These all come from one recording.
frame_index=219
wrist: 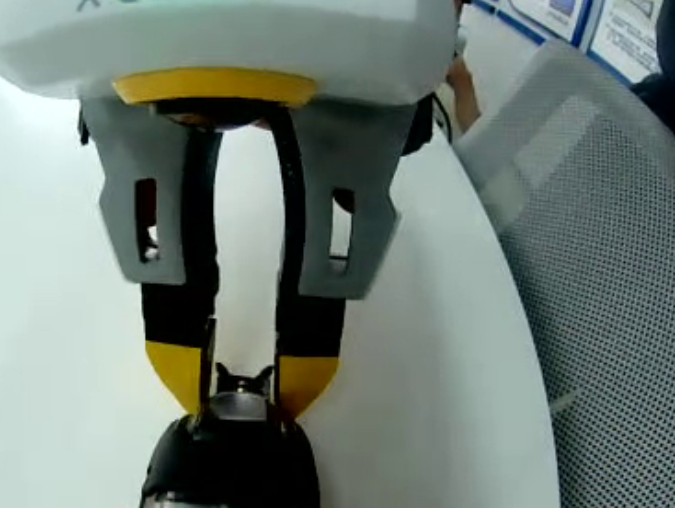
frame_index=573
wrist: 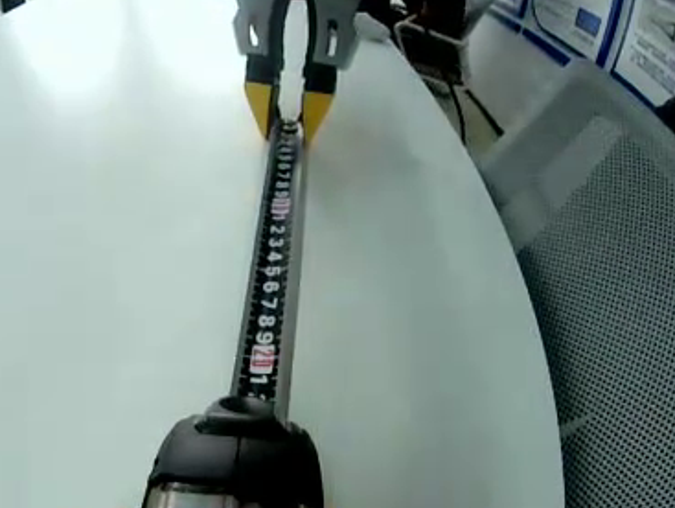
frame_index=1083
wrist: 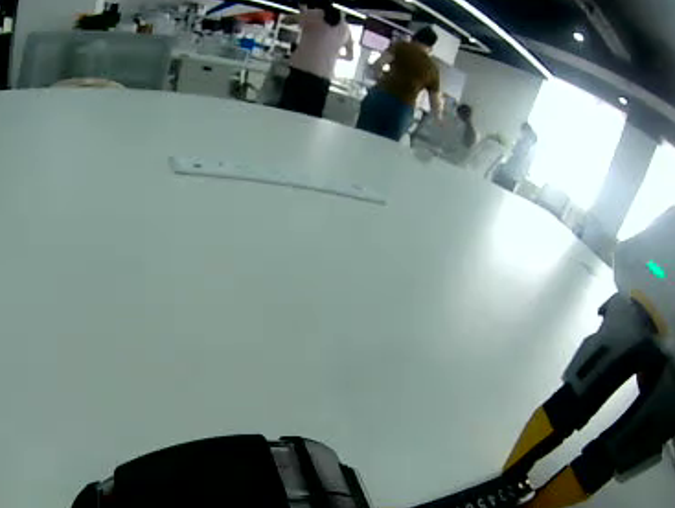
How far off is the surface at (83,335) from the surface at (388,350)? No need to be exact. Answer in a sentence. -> The real-world distance between the surface at (388,350) and the surface at (83,335) is approximately 20 cm.
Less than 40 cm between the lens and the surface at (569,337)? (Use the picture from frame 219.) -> Yes.
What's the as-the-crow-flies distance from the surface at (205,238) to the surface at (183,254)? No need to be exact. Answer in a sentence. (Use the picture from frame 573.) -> The Euclidean distance from the surface at (205,238) to the surface at (183,254) measures 2 cm.
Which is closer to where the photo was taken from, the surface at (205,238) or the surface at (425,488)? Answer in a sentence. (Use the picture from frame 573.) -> Between the surface at (205,238) and the surface at (425,488), the one closer to the camera is the surface at (425,488).
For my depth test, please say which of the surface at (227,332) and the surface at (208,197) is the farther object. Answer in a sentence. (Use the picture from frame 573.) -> Checking the surface at (227,332) against the surface at (208,197), the farther from the camera turns out to be the surface at (208,197).
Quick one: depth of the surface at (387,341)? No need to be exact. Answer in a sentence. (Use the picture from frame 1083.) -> Along the camera's viewing axis, the surface at (387,341) is 28 cm out.
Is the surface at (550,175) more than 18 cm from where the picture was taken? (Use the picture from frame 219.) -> Yes.
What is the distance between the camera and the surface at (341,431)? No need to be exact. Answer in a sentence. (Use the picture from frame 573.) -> The z-distance from the camera to the surface at (341,431) is 16 cm.
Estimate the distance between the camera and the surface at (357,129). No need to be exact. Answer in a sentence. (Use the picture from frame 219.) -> The range from the camera to the surface at (357,129) is 10 cm.
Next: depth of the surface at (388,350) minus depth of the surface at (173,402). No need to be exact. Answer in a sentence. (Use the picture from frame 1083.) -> The camera's distance to the surface at (388,350) is greater than its distance to the surface at (173,402) by 11 cm.
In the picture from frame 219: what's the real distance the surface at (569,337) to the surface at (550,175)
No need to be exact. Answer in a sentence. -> Between the surface at (569,337) and the surface at (550,175), the distance is 13 cm.
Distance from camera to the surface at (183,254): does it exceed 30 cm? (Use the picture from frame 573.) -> No.
